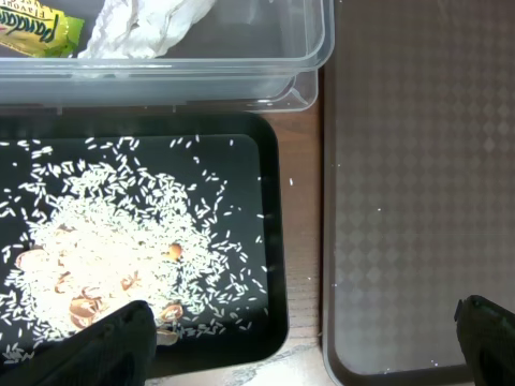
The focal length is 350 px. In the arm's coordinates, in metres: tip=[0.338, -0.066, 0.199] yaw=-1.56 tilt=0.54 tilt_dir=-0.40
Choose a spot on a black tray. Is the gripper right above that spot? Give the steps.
Black tray: at (244, 162)
Going straight down, the gripper lands at: (244, 241)
Gap right in the image ≈ -0.001 m
Gap up in the image ≈ 0.067 m
Image right, in the arm's axes = (cos(yaw), sin(yaw)) = (cos(-1.56), sin(-1.56)) = (0.011, -1.000)
Image up, in the arm's axes = (-sin(yaw), cos(yaw)) = (1.000, 0.011)
Move = gap right × image right + gap up × image up = -0.001 × (0.011, -1.000) + 0.067 × (1.000, 0.011) = (0.067, 0.002) m
Goal = tip + move = (0.338, -0.066) + (0.067, 0.002) = (0.405, -0.064) m
Length of the move = √(0.067² + 0.002²) = 0.067 m
Lined up (within 0.02 m)? 0.067 ≥ 0.02, so no
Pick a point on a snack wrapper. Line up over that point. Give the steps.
Snack wrapper: at (23, 25)
Going straight down, the gripper lands at: (244, 241)
Gap right in the image ≈ -0.159 m
Gap up in the image ≈ 0.156 m
Image right, in the arm's axes = (cos(yaw), sin(yaw)) = (cos(-1.56), sin(-1.56)) = (0.011, -1.000)
Image up, in the arm's axes = (-sin(yaw), cos(yaw)) = (1.000, 0.011)
Move = gap right × image right + gap up × image up = -0.159 × (0.011, -1.000) + 0.156 × (1.000, 0.011) = (0.154, 0.161) m
Goal = tip + move = (0.338, -0.066) + (0.154, 0.161) = (0.492, 0.095) m
Length of the move = √(0.154² + 0.161²) = 0.223 m
Lined up before the move (within 0.02 m)? 0.223 ≥ 0.02, so no
